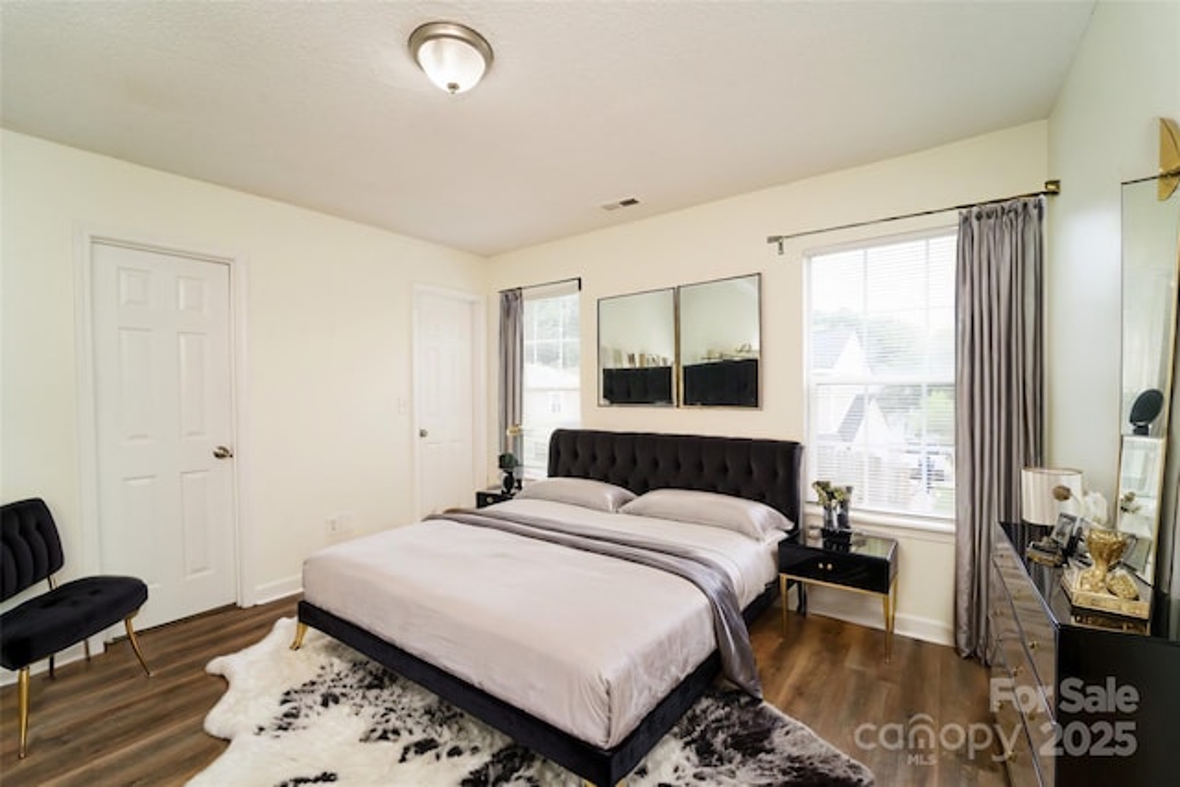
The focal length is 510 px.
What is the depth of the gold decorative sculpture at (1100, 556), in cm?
138.1
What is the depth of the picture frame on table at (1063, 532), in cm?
180.2
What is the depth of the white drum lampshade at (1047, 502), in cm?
198.2
